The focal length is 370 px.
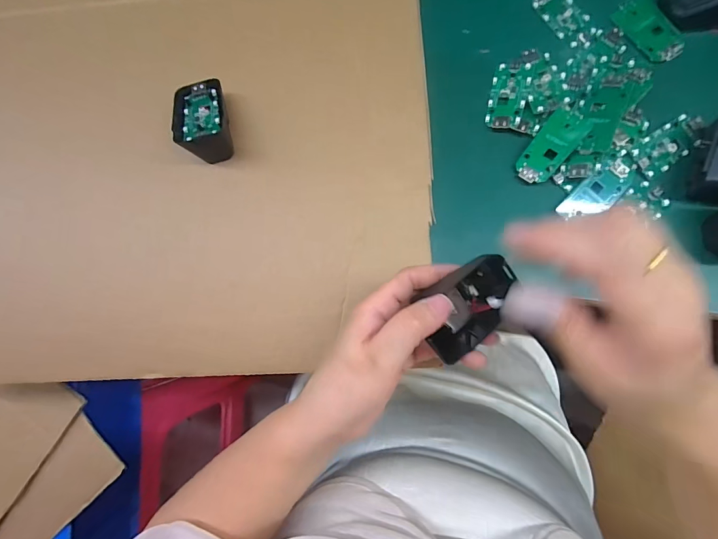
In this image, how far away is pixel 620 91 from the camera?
29.2cm

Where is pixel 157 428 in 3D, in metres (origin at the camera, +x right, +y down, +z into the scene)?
(-0.354, 0.279, 0.656)

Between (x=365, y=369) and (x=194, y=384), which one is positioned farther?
(x=194, y=384)

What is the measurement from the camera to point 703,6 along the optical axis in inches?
12.16

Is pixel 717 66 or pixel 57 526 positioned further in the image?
pixel 57 526

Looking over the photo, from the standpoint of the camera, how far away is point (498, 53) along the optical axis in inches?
13.27

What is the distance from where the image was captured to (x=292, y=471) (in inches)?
9.19

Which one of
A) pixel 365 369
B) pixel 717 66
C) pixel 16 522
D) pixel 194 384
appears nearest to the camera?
pixel 365 369

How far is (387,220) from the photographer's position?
0.323 m

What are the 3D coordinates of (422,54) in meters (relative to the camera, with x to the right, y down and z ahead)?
(0.059, -0.198, 0.343)

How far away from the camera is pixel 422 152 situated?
0.328 meters

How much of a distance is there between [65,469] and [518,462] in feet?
1.653

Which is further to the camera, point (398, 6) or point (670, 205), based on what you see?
point (398, 6)

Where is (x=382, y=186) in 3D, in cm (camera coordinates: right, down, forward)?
(2.1, -7.3, 33.1)

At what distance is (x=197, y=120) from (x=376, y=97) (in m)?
0.160

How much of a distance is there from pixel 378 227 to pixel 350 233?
0.024m

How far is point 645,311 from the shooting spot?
0.499ft

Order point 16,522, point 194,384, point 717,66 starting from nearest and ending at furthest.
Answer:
point 717,66 < point 16,522 < point 194,384

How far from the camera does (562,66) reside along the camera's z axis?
1.084 ft

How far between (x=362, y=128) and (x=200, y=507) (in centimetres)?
32.8

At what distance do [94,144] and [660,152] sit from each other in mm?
639

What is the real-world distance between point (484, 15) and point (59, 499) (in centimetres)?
69.2

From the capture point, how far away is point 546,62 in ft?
1.074
